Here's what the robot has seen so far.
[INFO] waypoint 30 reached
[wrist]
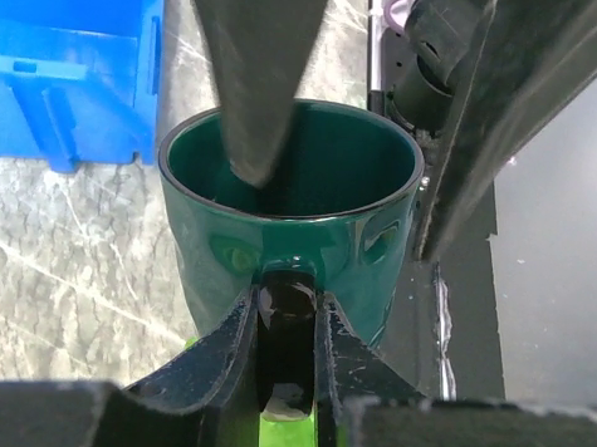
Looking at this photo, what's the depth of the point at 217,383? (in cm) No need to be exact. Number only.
8
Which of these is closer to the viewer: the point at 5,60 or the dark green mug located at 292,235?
dark green mug located at 292,235
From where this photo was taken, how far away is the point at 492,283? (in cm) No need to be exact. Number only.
42
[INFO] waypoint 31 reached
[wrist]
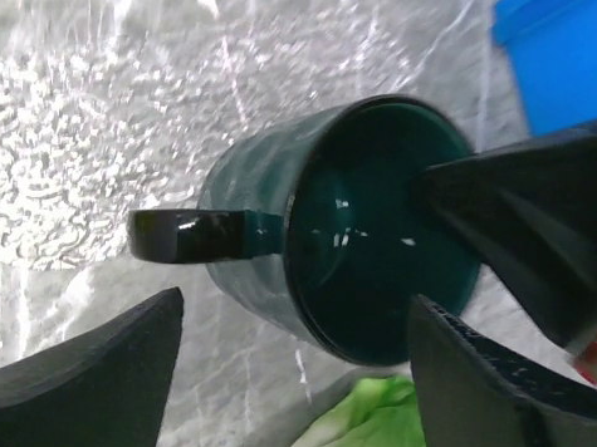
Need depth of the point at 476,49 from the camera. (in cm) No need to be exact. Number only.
37
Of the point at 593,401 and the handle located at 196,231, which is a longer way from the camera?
handle located at 196,231
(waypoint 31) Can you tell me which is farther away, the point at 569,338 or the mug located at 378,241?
mug located at 378,241
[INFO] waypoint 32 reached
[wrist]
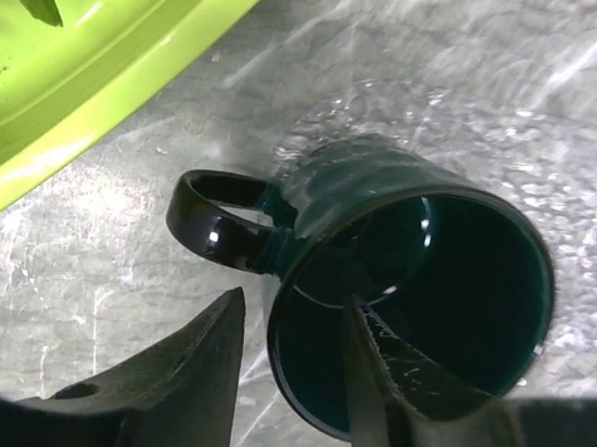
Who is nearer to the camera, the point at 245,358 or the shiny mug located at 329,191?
shiny mug located at 329,191
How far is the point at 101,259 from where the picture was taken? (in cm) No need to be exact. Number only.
21
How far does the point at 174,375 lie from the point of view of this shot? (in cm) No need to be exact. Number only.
8
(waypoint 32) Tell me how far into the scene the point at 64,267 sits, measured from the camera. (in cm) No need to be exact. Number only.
21
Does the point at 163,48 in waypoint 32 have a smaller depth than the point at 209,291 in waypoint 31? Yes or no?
yes
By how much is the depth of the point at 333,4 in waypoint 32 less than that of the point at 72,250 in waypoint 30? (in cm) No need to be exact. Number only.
16
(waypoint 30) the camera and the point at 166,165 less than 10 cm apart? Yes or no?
no
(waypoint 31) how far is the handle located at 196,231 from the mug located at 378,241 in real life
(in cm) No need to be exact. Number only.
10
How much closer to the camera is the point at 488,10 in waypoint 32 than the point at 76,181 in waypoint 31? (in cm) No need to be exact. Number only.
7
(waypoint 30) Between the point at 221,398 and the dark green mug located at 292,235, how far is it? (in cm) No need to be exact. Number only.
7
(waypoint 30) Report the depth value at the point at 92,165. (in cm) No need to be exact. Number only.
38
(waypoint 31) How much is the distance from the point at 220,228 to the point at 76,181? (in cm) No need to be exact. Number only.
17
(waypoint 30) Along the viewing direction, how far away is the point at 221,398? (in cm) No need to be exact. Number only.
7
